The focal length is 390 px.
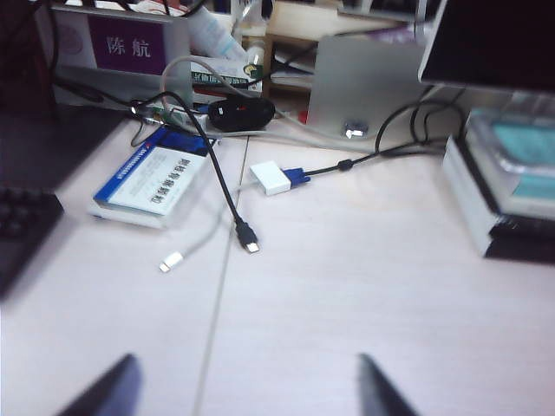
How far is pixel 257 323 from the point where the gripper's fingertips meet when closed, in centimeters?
31.4

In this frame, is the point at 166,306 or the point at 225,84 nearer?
the point at 166,306

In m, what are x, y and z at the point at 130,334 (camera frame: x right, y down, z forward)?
(-0.147, 0.119, 0.376)

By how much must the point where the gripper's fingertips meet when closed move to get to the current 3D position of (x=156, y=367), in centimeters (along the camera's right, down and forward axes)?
(-10.6, 10.4, 25.9)

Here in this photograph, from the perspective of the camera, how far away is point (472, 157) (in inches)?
22.95

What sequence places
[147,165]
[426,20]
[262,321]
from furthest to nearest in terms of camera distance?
[426,20]
[147,165]
[262,321]

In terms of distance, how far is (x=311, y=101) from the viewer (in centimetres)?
66.6

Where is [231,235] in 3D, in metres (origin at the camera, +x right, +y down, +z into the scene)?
(-0.066, 0.033, 0.488)

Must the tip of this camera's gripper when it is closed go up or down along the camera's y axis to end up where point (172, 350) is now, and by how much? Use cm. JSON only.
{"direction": "down", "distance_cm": 9.4}

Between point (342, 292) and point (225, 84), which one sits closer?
point (342, 292)

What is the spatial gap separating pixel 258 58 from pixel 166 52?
0.18 metres

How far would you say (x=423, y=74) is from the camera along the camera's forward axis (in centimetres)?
45.4

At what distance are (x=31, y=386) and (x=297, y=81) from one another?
57.8 cm

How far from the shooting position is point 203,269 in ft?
1.46

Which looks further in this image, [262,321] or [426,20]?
[426,20]

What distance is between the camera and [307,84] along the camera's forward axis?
701 mm

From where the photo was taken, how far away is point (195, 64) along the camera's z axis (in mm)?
680

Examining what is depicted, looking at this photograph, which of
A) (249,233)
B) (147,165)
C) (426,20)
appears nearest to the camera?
(249,233)

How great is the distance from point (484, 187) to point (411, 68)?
22.1 centimetres

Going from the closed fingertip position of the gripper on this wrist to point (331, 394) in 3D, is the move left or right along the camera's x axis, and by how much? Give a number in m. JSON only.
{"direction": "right", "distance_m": 0.051}

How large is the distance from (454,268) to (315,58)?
1.364 feet

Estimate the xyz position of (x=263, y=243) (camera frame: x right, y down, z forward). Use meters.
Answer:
(-0.027, 0.043, 0.483)

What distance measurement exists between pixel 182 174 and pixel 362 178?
0.27m

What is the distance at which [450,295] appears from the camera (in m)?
0.46

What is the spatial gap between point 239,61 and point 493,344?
589 millimetres

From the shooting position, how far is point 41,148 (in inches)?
22.13

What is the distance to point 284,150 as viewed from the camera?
64.7 cm
